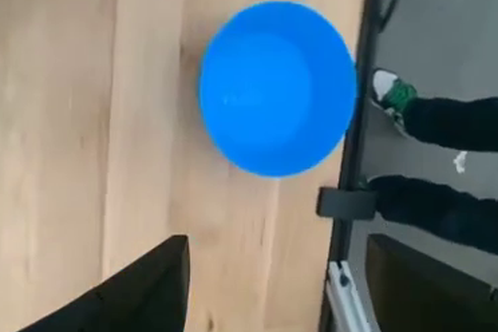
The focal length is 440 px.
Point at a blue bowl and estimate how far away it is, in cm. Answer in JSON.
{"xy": [277, 89], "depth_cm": 34.0}
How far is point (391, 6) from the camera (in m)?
0.35
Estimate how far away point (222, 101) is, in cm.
32.6
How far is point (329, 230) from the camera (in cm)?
38.7
